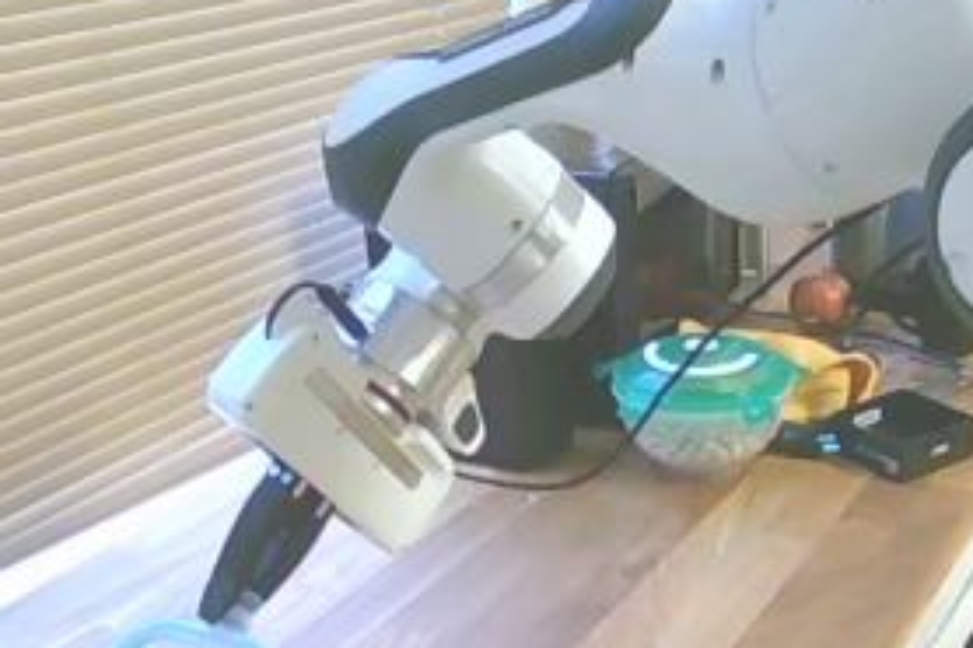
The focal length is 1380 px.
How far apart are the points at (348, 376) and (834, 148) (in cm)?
34.5
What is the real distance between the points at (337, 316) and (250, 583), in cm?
16.6
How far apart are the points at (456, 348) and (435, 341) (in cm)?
1.6
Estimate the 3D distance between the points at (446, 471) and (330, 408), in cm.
11.7
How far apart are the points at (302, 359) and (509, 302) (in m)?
0.121
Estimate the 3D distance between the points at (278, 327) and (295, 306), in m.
0.017
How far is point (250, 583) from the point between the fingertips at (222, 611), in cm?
2.6
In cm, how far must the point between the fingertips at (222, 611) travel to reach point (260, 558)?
4.1
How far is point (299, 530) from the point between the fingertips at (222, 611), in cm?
6.6
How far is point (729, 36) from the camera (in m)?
0.587
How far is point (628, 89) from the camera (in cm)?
61.4
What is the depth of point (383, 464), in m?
0.867
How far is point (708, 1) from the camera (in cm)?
60.3
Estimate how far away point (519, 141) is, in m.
0.758
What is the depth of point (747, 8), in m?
0.588
